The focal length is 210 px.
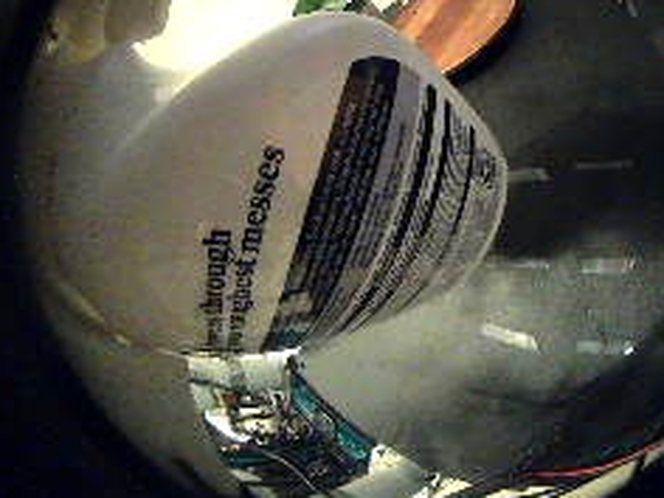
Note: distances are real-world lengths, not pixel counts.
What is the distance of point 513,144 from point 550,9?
0.681ft

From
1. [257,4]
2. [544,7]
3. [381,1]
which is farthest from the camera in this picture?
[257,4]

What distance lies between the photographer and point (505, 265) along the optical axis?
139mm

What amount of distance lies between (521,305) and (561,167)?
0.386 ft

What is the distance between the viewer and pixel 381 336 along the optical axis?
0.825 ft

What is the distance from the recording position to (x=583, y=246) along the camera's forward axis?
0.278 ft

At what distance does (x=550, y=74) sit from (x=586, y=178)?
11.6cm

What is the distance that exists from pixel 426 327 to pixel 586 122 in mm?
243

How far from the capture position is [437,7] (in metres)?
0.14

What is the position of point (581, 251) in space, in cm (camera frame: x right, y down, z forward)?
(16.9, 2.3, 8.7)

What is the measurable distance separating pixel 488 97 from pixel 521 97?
0.128 ft

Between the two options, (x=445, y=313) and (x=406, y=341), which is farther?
(x=406, y=341)

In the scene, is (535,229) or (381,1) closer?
(535,229)

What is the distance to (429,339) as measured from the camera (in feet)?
0.65

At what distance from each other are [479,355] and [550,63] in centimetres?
29.3

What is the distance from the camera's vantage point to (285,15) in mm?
490

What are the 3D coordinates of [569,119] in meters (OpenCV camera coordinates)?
(0.190, -0.089, 0.074)

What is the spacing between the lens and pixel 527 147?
0.11 m

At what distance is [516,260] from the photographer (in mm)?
131

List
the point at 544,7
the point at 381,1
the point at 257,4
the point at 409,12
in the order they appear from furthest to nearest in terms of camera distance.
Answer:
the point at 257,4, the point at 381,1, the point at 409,12, the point at 544,7

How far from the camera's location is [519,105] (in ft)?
0.36

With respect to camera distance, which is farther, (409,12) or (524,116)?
(409,12)

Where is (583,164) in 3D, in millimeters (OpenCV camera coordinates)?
(185, -44, 74)
